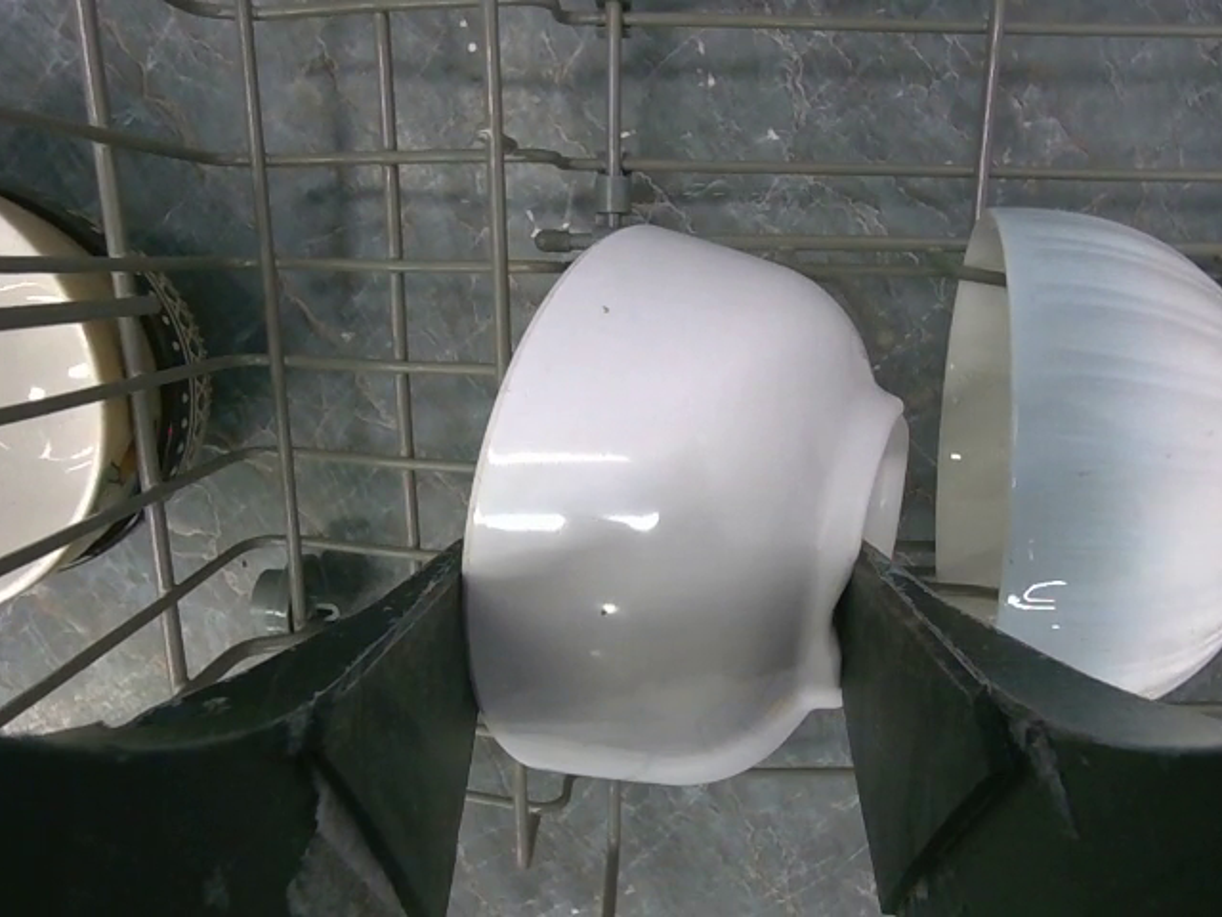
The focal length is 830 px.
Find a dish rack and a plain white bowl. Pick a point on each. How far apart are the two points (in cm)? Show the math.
Dish rack: at (846, 256), depth ~ 27.9 cm
Plain white bowl: at (690, 476), depth ~ 11.9 cm
Difference across the image ~ 9.1 cm
Depth difference = 27.9 - 11.9 = 16.0 cm
Distance = sqrt(difference across the image**2 + depth difference**2) = sqrt(9.1**2 + 16.0**2) = 18.4 cm
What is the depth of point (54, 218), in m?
0.217
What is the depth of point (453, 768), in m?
0.117
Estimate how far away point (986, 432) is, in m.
0.239
